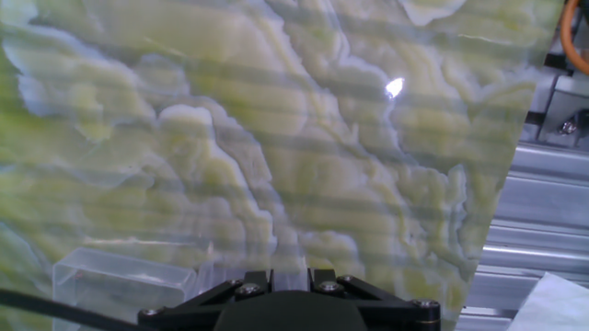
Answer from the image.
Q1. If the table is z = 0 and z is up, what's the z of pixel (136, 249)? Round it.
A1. Measured up from the table, pixel (136, 249) is at 0 inches.

